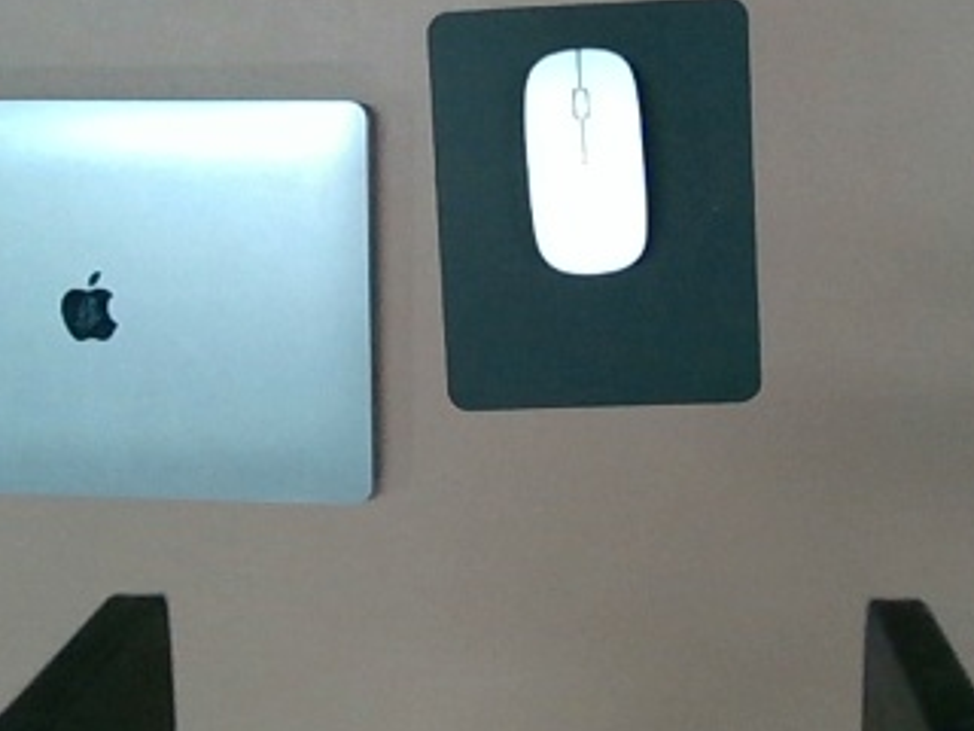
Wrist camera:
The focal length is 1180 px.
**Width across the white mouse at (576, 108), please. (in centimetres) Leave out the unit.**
6.0

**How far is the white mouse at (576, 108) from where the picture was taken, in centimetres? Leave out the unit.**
59.7

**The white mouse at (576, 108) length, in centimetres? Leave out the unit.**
11.4

